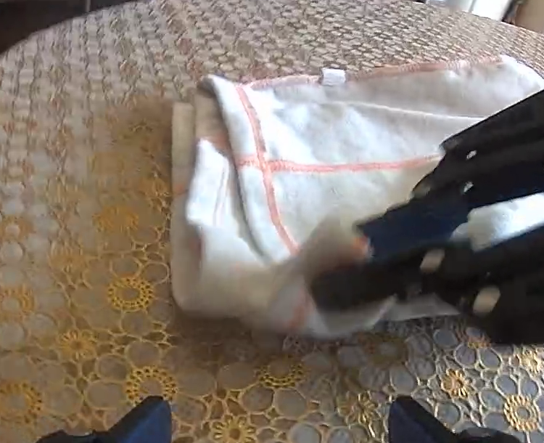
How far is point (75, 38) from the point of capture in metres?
0.39

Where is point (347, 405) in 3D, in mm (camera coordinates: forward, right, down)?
(191, 28, 68)

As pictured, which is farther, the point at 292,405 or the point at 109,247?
the point at 109,247

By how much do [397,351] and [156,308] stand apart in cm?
10.0

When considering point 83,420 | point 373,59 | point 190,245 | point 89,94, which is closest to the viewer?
point 83,420

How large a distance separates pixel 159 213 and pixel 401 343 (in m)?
0.12

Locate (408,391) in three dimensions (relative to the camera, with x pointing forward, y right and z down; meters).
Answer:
(0.201, 0.054, 0.066)

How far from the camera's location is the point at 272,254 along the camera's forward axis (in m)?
0.22

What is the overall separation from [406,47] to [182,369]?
1.454ft

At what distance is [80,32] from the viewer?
1.324 ft

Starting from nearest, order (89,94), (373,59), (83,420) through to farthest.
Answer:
(83,420) < (89,94) < (373,59)

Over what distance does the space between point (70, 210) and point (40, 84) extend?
0.452ft

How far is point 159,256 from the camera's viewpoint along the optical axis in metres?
0.23

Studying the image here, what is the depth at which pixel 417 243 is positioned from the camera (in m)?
0.18

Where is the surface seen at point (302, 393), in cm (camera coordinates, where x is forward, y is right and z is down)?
(19.2, 1.1, 6.3)

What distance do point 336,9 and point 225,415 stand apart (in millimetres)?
507

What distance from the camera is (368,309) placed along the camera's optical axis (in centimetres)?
18.7

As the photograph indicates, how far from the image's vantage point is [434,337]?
0.740 feet

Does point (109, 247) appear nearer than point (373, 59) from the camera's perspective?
Yes

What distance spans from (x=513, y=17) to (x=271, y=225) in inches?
82.50

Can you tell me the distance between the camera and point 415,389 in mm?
203

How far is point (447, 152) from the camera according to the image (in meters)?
0.20

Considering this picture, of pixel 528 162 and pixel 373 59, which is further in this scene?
pixel 373 59
